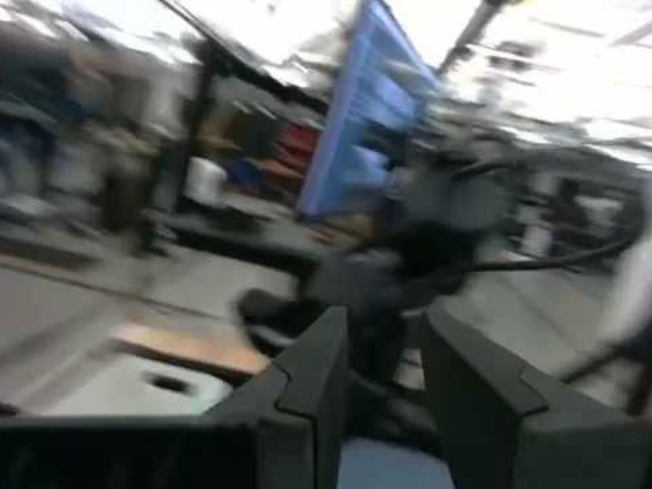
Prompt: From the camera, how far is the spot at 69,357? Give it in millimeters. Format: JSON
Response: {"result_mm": 2132}

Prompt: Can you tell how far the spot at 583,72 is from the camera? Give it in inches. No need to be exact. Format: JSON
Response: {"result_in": 173}

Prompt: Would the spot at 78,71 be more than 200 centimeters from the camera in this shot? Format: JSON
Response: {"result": true}

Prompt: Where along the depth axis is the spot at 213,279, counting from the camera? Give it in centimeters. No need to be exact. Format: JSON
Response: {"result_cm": 354}

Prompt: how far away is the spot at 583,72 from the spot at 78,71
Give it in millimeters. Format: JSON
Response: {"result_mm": 4790}

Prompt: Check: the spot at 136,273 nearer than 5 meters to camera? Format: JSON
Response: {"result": true}

